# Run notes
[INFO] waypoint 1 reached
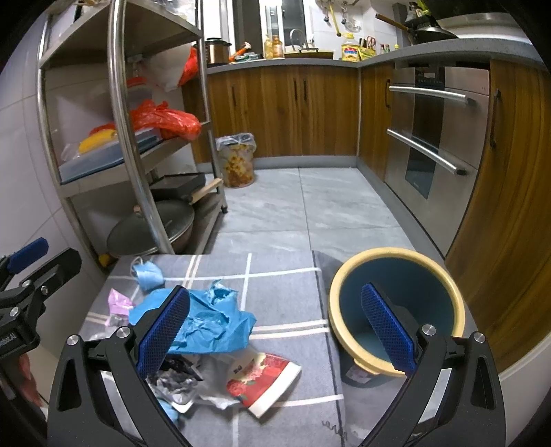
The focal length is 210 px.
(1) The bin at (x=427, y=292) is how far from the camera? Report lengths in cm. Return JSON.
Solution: {"value_cm": 34.2}
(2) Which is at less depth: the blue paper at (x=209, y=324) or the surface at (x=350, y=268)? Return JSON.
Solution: {"value": "blue paper at (x=209, y=324)"}
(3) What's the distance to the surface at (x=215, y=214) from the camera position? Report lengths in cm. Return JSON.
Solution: {"value_cm": 86.6}
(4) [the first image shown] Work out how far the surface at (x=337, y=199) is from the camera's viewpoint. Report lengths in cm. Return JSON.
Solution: {"value_cm": 109.7}
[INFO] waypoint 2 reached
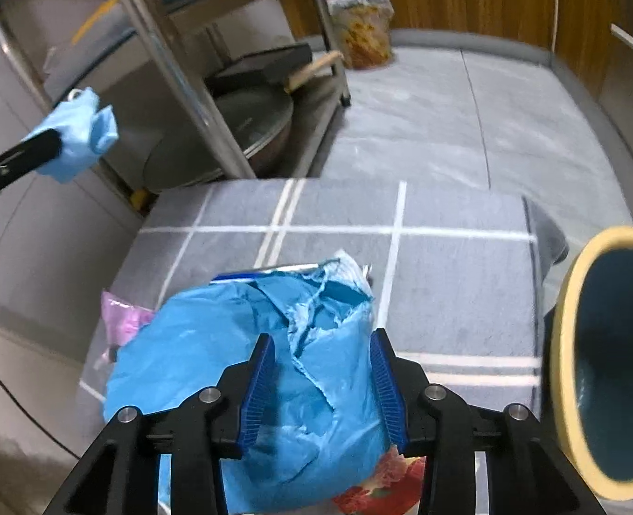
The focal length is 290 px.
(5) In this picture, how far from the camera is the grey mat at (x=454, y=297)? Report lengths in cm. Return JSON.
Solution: {"value_cm": 21.6}
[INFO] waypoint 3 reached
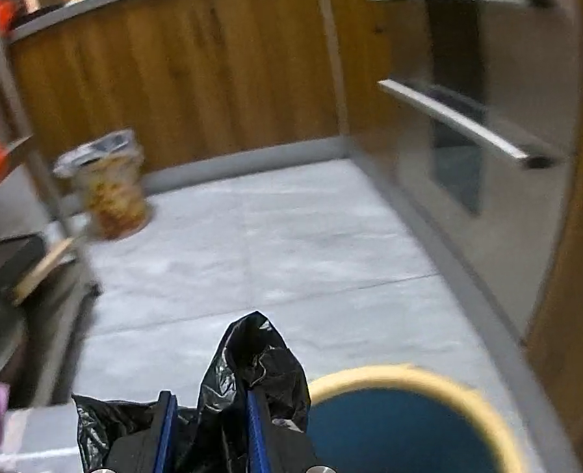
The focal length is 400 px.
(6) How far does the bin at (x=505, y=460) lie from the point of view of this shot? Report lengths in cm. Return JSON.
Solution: {"value_cm": 26.8}
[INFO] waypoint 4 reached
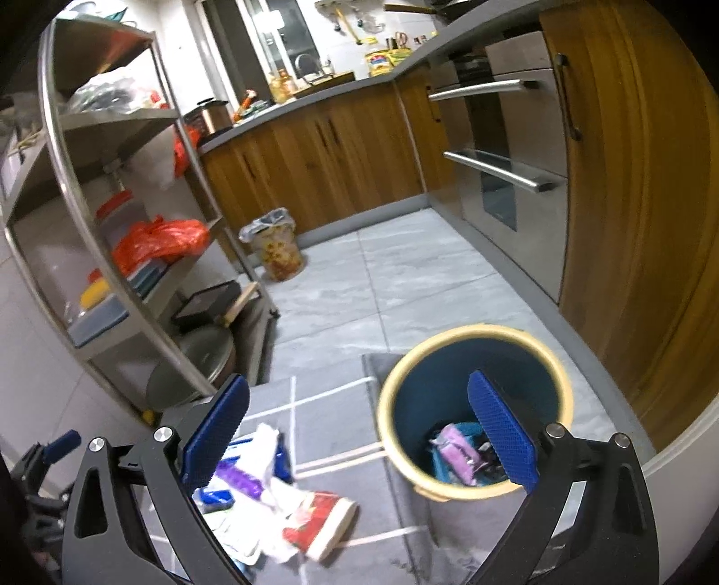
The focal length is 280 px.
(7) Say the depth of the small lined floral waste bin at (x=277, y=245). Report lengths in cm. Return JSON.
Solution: {"value_cm": 121.1}
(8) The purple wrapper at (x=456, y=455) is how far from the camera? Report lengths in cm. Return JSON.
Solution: {"value_cm": 38.5}
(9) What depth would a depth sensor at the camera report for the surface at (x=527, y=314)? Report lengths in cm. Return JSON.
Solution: {"value_cm": 69.7}
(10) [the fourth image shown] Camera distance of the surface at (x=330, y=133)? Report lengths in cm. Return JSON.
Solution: {"value_cm": 119.5}
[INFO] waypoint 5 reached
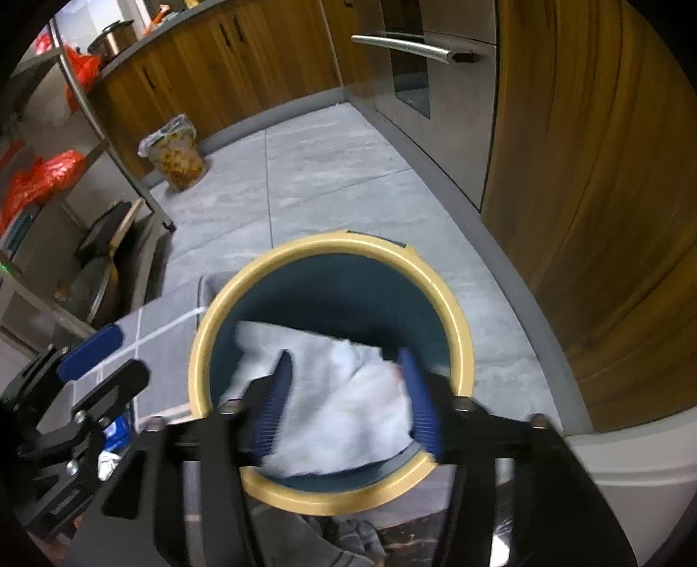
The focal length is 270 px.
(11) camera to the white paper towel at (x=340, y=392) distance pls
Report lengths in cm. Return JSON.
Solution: {"value_cm": 28.6}
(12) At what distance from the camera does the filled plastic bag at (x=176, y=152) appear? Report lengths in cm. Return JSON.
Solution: {"value_cm": 83.1}
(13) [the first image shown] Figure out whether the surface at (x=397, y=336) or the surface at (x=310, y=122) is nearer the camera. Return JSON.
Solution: {"value": "surface at (x=397, y=336)"}
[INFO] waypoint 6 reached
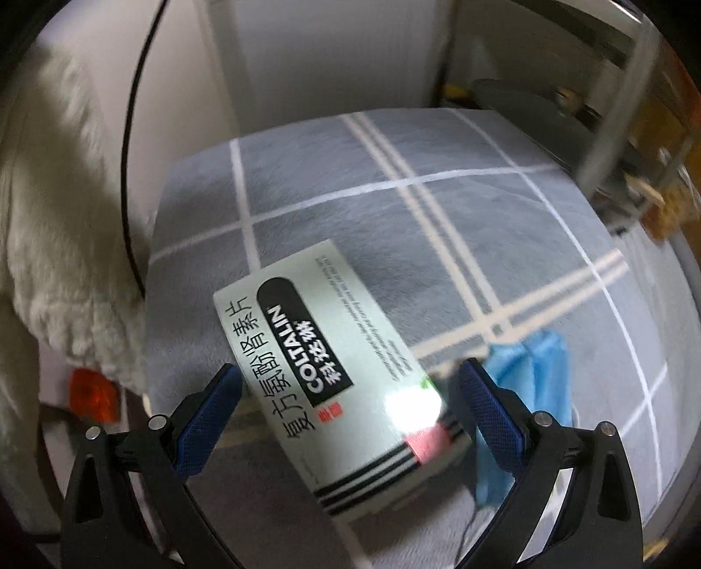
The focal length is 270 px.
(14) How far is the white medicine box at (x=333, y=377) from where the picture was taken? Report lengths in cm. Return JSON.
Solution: {"value_cm": 10.8}
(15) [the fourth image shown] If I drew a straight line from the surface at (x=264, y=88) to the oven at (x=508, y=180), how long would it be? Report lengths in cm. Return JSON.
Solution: {"value_cm": 188.7}
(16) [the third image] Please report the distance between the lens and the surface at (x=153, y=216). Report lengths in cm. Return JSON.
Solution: {"value_cm": 131.0}
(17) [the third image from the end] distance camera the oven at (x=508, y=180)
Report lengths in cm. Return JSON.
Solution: {"value_cm": 51.6}
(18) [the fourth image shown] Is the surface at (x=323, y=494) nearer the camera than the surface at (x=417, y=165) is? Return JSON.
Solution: {"value": true}
